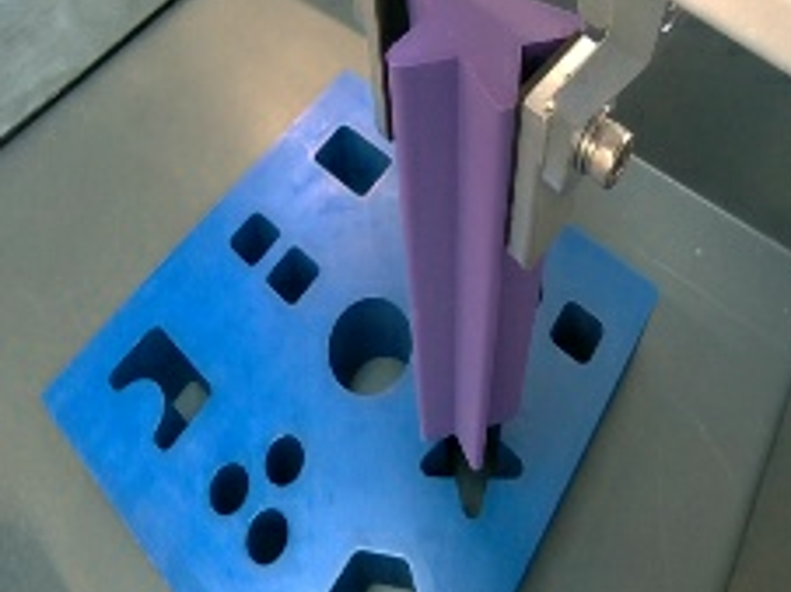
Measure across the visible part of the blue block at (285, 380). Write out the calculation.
Physical span ≈ 22.7 cm
Endpoints: (147, 284), (535, 554)
Apparent span = sqrt((535 - 147)^2 + (554 - 284)^2) = 473 px
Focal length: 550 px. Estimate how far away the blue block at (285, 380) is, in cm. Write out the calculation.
Distance = focal length * physical span / apparent span = 550 * 22.7 / 473 = 26.4 cm
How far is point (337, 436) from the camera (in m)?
0.256
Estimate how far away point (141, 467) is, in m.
0.253
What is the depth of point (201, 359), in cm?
27.7
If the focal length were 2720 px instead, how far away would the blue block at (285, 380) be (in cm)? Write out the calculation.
Distance = focal length * physical span / apparent span = 2720 * 22.7 / 473 = 130.5 cm
